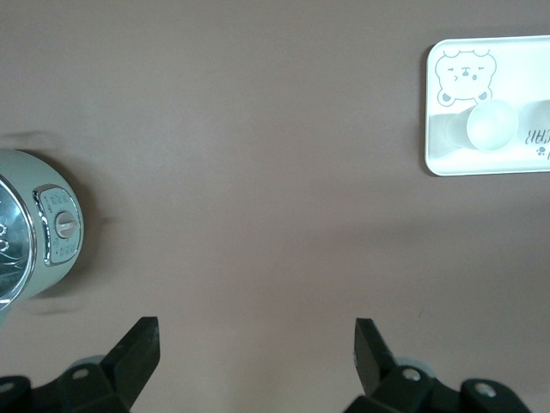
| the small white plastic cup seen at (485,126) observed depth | 49.7 cm. |
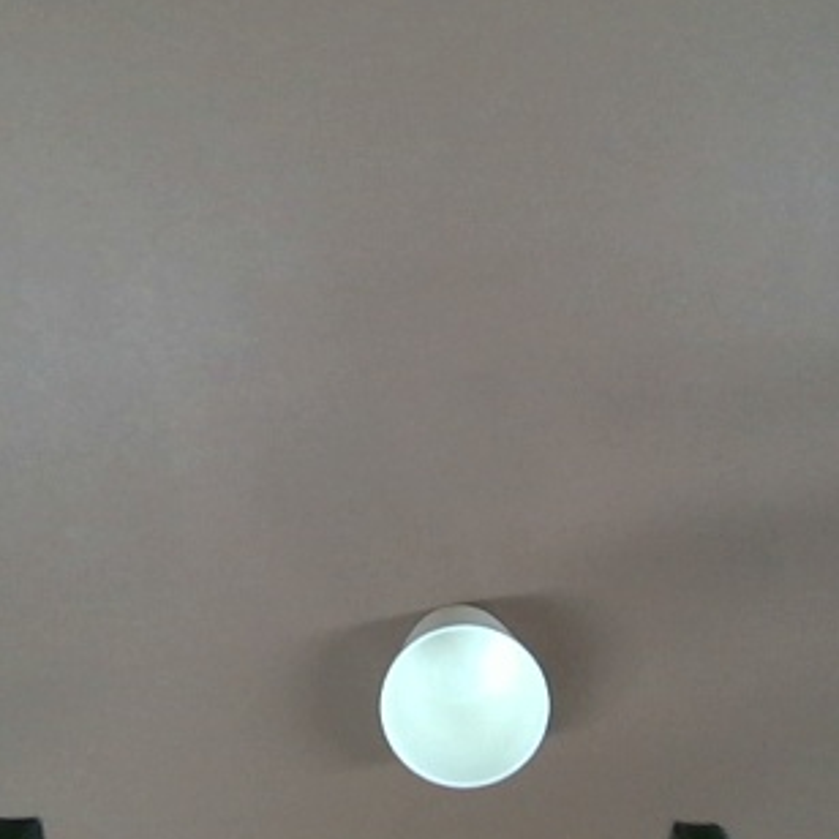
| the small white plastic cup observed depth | 49.2 cm. |
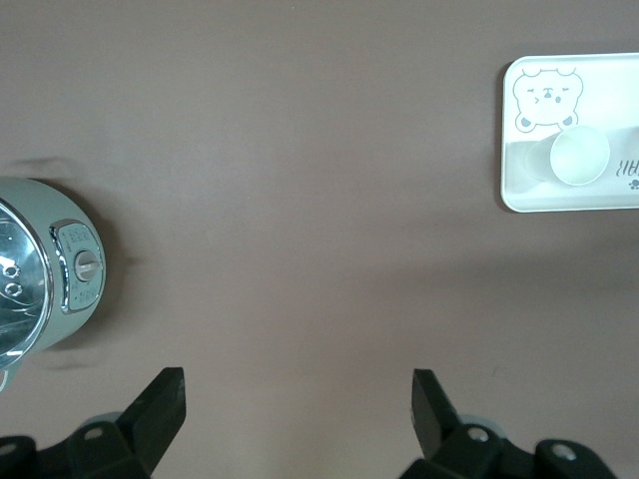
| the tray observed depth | 56.0 cm. |
